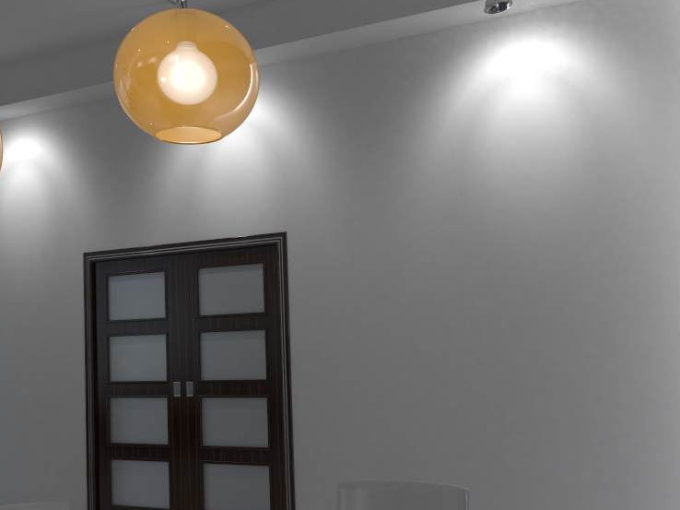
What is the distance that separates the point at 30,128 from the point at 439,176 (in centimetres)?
345

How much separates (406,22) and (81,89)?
97.9 inches

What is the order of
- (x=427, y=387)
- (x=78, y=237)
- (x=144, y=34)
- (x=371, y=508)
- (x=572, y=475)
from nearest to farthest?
(x=144, y=34) < (x=371, y=508) < (x=572, y=475) < (x=427, y=387) < (x=78, y=237)

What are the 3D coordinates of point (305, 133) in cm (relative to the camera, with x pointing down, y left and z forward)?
(-80, 23, 540)

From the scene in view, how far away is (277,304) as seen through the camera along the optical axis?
5419mm

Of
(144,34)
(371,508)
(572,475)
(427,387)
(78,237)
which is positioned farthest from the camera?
(78,237)

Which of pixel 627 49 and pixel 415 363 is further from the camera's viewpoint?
pixel 415 363

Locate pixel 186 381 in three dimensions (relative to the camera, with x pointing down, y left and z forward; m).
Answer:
(0.89, 1.08, 5.69)

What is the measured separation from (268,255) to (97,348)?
5.29 feet

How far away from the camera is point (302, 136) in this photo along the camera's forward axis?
541 centimetres

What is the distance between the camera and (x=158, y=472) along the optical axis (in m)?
5.76

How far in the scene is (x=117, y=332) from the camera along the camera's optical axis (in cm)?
600

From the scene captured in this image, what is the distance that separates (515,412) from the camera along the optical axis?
466 cm

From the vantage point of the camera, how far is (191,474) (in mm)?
5620

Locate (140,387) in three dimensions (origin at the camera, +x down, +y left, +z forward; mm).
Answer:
(959, 1442, 5863)

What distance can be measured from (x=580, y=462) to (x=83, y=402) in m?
3.61

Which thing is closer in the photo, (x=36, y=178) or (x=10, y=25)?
(x=10, y=25)

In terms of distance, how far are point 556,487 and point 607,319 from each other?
3.20 ft

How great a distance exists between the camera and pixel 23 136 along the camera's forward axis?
653cm

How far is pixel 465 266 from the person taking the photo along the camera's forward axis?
15.9 ft

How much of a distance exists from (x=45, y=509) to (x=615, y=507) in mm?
2999

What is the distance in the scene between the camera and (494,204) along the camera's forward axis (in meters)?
4.81

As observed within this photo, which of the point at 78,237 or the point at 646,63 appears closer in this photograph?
the point at 646,63
